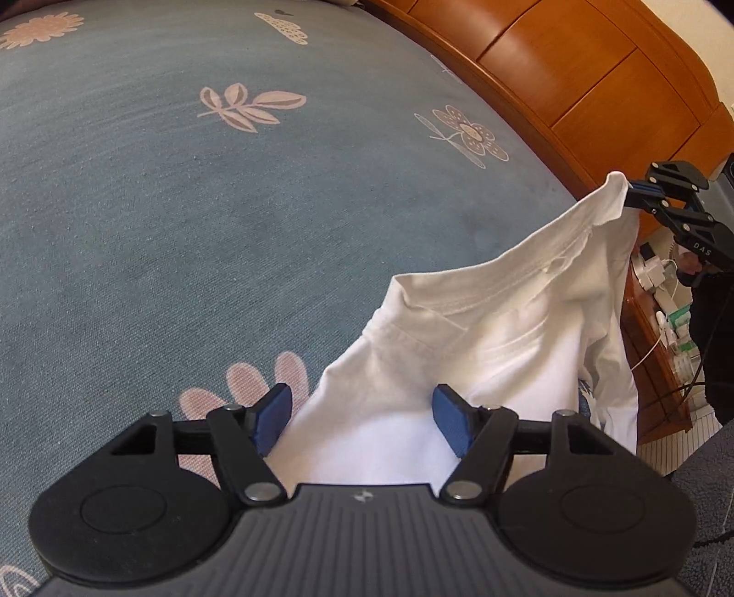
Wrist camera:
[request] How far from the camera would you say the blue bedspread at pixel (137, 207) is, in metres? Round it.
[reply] 0.17 metres
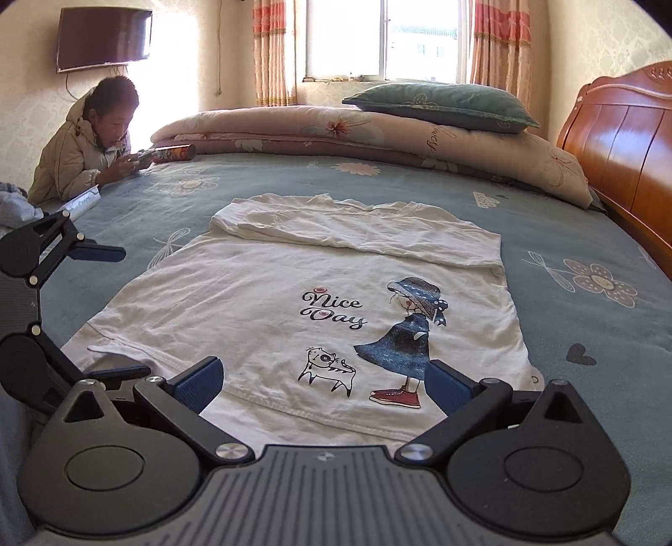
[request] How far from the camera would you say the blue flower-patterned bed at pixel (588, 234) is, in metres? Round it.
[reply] 0.55 metres
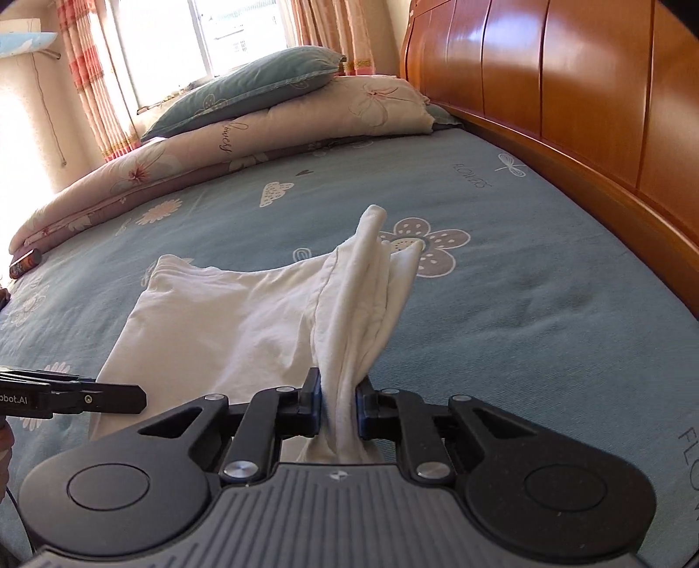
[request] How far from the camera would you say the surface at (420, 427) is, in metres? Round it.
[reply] 0.08 metres
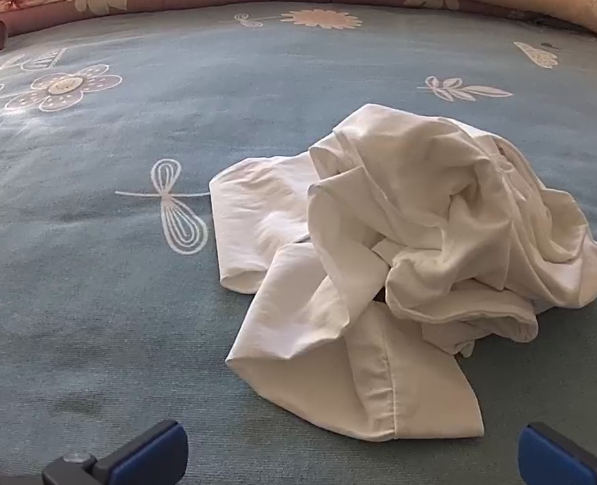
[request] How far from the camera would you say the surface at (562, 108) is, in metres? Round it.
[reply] 0.59 metres
